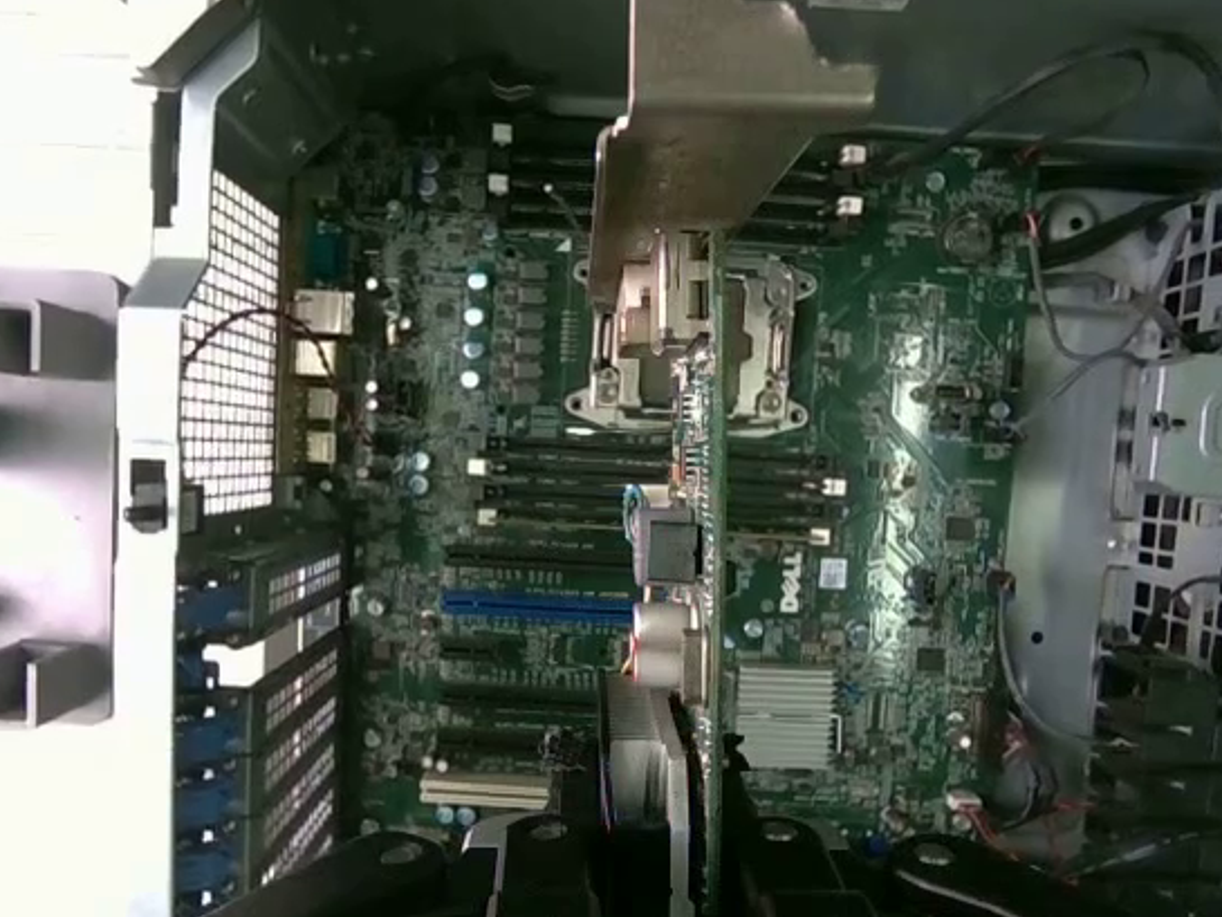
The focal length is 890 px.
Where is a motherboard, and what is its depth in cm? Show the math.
Pixel: (514, 413)
Edges: (342, 480), (1010, 490)
Apparent span = sqrt((1010 - 342)^2 + (490 - 480)^2) = 668 px
Physical span: about 28.9 cm
Depth = focal length * physical span / apparent span = 890 * 28.9 / 668 = 38.5 cm
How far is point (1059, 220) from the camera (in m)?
0.386
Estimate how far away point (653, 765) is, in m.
0.127
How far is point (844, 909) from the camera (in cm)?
9.0
